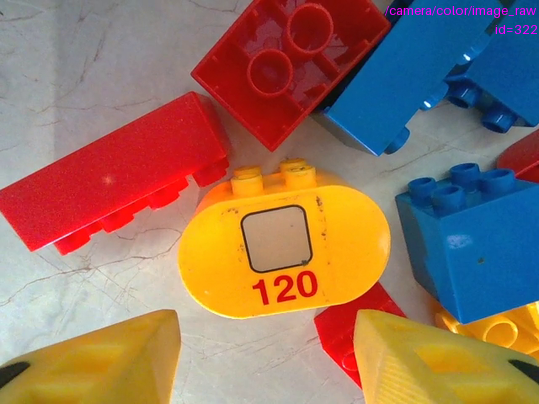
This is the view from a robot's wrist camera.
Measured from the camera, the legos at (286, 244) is 96 mm away.
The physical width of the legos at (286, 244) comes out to 43 mm.
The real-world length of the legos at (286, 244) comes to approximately 61 mm.
